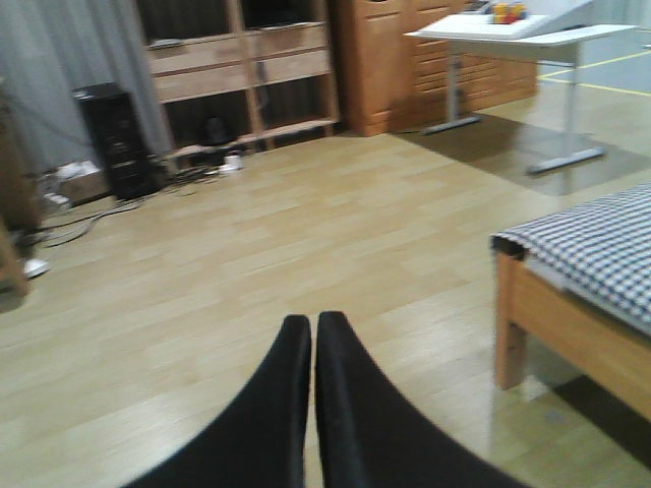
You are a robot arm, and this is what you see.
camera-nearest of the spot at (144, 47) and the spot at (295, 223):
spot at (295, 223)
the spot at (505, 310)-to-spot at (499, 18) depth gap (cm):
145
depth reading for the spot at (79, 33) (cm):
314
